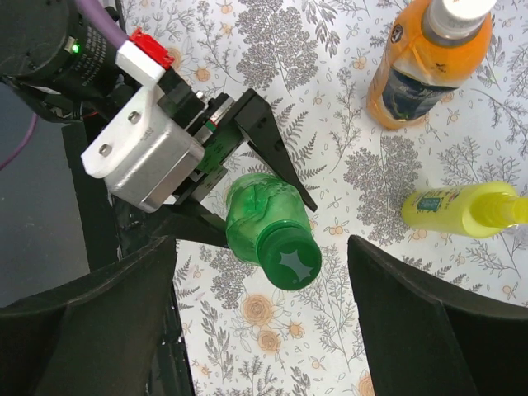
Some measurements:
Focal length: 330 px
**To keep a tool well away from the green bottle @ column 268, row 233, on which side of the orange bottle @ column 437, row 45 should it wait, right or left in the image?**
right

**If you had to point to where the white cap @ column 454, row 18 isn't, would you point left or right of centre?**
left

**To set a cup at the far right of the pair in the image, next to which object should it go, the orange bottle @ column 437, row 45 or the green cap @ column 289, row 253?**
the orange bottle

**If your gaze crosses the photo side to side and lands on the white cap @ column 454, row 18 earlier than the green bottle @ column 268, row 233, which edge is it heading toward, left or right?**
left

